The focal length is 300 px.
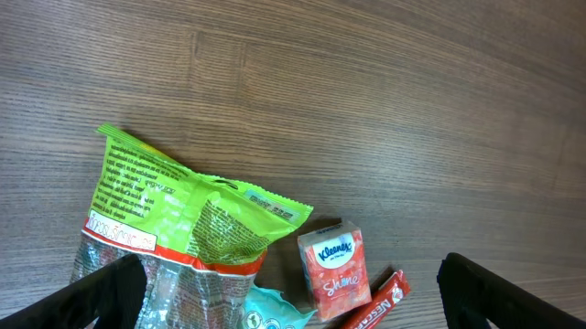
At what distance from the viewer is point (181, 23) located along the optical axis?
0.210 meters

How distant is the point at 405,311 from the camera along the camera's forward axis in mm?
322

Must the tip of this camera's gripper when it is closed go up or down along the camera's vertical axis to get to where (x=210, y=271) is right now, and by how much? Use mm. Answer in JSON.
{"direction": "down", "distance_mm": 35}

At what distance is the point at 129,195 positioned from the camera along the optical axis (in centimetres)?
18.4

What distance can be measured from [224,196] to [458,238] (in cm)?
28.4

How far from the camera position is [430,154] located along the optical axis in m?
0.310

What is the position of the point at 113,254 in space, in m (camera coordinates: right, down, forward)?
(-0.113, 0.056, 0.185)

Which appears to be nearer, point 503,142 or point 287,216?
point 287,216

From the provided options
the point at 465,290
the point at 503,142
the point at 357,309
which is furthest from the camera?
the point at 503,142

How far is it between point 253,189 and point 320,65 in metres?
0.125

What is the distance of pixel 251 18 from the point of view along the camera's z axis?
0.227 m

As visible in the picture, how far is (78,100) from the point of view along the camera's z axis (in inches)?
7.57

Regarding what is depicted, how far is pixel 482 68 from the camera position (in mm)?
325

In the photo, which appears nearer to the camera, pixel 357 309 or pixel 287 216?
pixel 287 216

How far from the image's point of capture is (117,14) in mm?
195

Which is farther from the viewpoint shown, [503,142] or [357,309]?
[503,142]

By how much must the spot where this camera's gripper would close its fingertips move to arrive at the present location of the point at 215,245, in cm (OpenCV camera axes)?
(-5.0, 1.9, 10.0)

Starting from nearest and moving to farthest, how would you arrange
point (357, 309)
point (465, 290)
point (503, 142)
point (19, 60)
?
point (465, 290) < point (19, 60) < point (357, 309) < point (503, 142)

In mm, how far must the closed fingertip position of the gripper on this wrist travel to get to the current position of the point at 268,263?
169

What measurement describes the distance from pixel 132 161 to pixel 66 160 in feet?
0.159

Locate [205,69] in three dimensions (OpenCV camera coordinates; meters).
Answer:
(-0.065, -0.071, 0.219)

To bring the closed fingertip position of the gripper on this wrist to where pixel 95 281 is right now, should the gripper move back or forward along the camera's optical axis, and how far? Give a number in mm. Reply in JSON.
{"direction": "back", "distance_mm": 21}

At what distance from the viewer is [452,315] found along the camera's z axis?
0.289 ft

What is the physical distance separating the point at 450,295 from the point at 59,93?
0.237m

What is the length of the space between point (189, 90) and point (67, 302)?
0.579ft

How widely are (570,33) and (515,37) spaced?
106mm

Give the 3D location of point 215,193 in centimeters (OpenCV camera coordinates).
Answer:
(-5.1, 1.8, 19.3)
